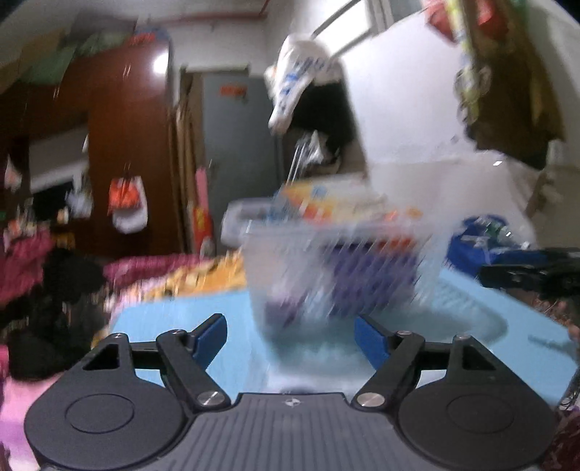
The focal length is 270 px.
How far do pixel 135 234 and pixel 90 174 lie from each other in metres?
0.701

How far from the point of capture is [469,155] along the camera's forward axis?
0.709m

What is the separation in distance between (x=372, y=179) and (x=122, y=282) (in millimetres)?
1266

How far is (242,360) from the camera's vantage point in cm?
25.0

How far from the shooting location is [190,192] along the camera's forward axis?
2.405 metres

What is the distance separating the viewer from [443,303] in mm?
334

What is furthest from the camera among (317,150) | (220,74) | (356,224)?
(220,74)

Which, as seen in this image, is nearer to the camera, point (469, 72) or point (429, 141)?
point (469, 72)

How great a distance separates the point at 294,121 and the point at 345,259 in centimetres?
114.4

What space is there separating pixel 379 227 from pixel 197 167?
8.423ft

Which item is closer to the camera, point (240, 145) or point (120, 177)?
point (120, 177)

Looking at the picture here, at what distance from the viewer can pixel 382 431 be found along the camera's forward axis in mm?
47

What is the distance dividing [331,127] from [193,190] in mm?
1641

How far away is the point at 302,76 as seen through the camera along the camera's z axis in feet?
3.546

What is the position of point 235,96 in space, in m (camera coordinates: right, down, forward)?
(-0.541, -1.571, 2.267)

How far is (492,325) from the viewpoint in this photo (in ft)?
0.869

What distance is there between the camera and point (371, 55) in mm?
1007

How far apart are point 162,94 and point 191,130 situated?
581mm

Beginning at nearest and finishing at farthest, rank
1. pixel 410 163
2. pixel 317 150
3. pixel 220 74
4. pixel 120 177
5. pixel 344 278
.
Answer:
pixel 344 278, pixel 410 163, pixel 317 150, pixel 120 177, pixel 220 74

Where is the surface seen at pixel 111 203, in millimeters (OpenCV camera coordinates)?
(-1483, -451, 1854)

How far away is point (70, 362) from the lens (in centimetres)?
55.1

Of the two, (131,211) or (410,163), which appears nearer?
(410,163)

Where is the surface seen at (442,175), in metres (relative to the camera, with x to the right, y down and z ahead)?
(0.556, -0.300, 0.846)
